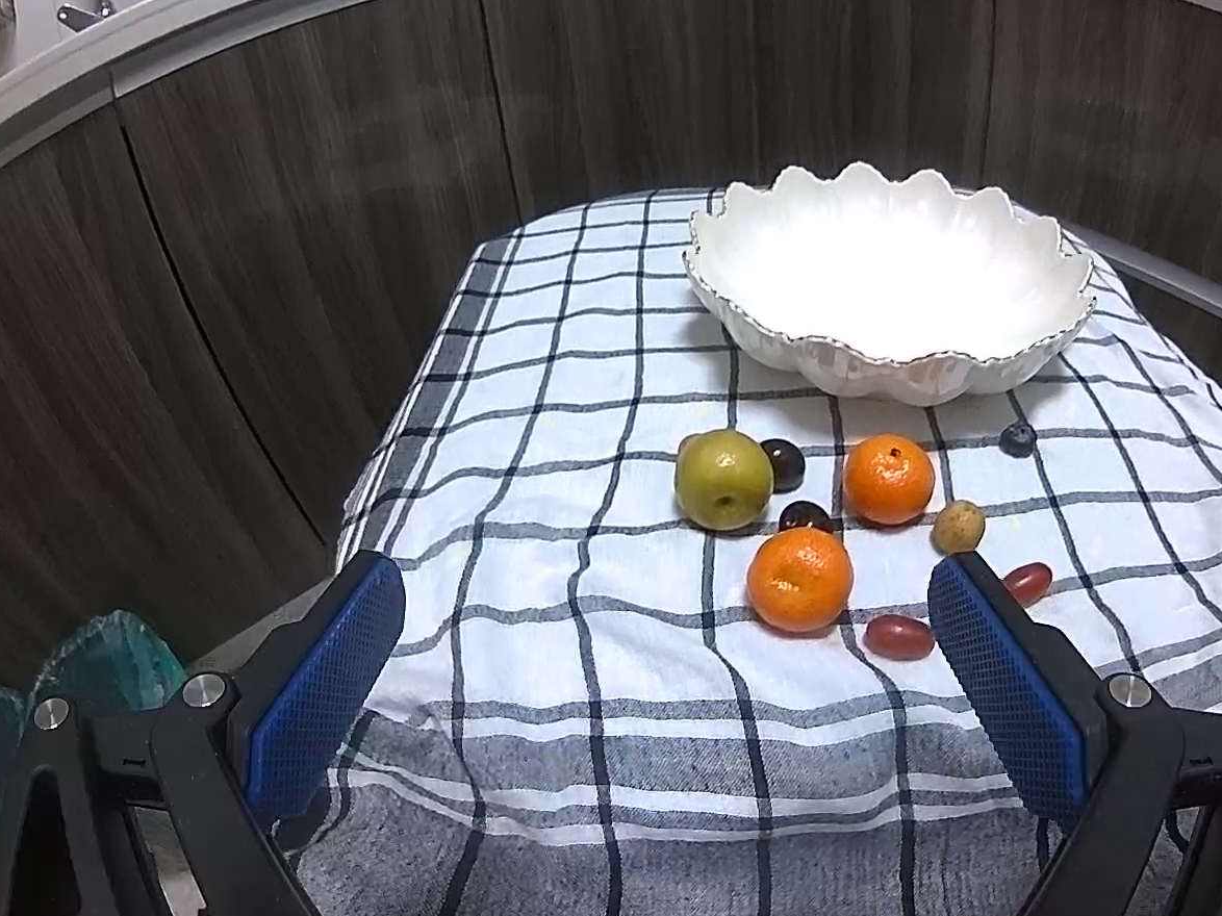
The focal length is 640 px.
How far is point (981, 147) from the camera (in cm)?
70.6
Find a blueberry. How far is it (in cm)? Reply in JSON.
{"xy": [1018, 439], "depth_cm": 32.1}
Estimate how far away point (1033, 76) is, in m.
0.602
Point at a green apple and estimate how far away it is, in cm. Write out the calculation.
Position in the image: (723, 479)
Opposite edges: (723, 429), (723, 532)
Apparent size = 532 − 429 = 103 px
True size ≈ 4.9 cm
Distance = focal length × true size ÷ apparent size = 640 × 4.9 ÷ 103 = 30.4 cm
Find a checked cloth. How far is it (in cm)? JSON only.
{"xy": [570, 396], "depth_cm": 40.2}
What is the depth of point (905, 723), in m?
0.209
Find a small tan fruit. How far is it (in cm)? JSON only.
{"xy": [958, 526], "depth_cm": 27.0}
